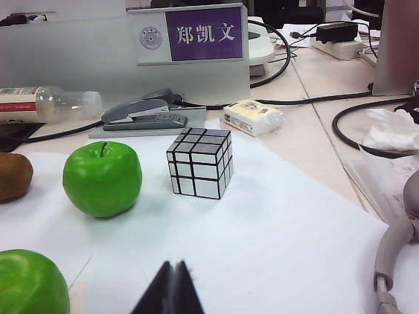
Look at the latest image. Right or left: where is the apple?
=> left
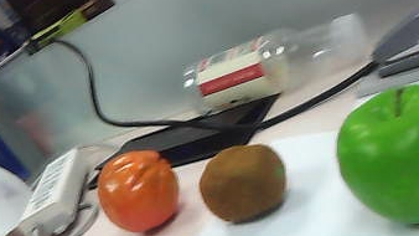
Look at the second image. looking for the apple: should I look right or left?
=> right
